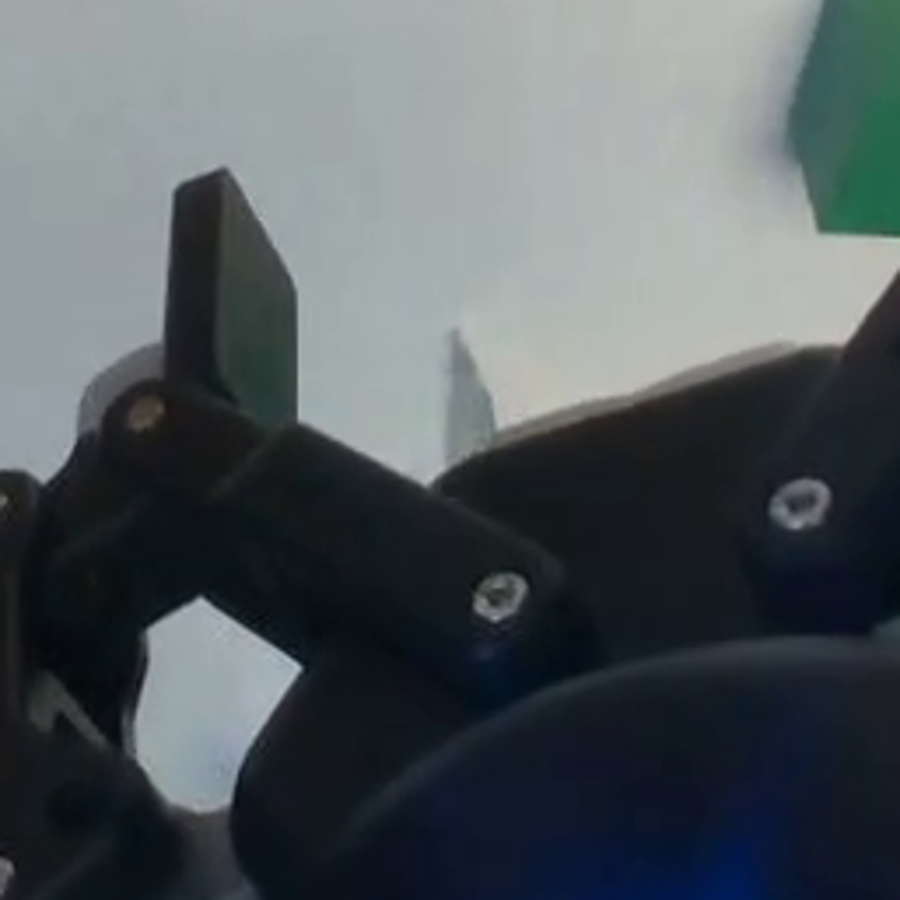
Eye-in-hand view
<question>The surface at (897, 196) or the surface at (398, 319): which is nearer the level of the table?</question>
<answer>surface at (398, 319)</answer>
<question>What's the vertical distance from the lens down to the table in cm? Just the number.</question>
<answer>46.0</answer>
